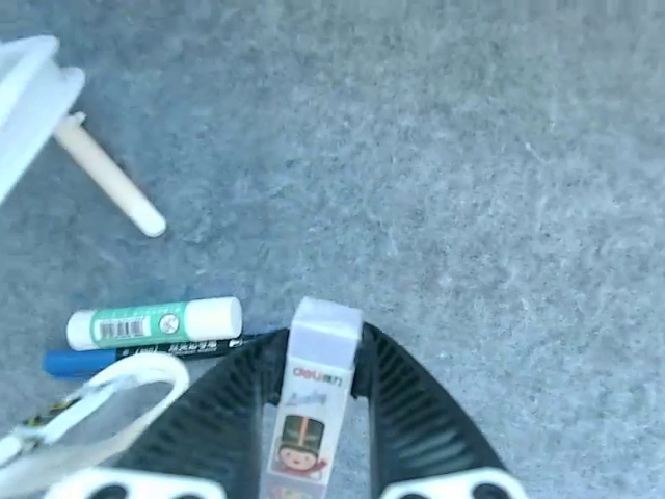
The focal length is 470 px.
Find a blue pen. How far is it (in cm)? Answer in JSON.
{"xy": [81, 363], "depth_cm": 23.4}
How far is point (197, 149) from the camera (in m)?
0.225
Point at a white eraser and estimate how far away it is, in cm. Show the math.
Location: (313, 390)
Edge pixels: (280, 397), (345, 409)
Span in the image = √((345 − 280)² + (409 − 397)²) = 66 px
Physical span ≈ 1.7 cm
Distance = focal length × physical span / span in the image = 470 × 1.7 / 66 = 12.1 cm
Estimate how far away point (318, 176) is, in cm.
22.2
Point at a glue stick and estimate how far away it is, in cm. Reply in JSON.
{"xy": [154, 323], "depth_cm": 22.2}
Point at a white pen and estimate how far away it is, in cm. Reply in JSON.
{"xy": [109, 175], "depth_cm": 21.7}
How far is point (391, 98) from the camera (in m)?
0.214
